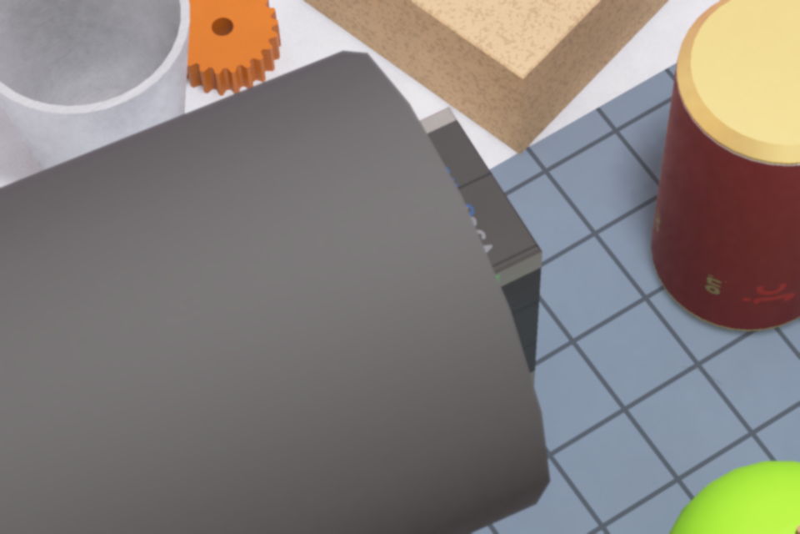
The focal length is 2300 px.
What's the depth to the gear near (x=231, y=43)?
856 millimetres
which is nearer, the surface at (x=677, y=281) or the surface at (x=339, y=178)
the surface at (x=339, y=178)
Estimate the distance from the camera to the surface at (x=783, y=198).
725 millimetres
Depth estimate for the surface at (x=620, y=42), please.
862 millimetres
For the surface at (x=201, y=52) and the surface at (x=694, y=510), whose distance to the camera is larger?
the surface at (x=201, y=52)
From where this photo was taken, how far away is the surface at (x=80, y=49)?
841 millimetres
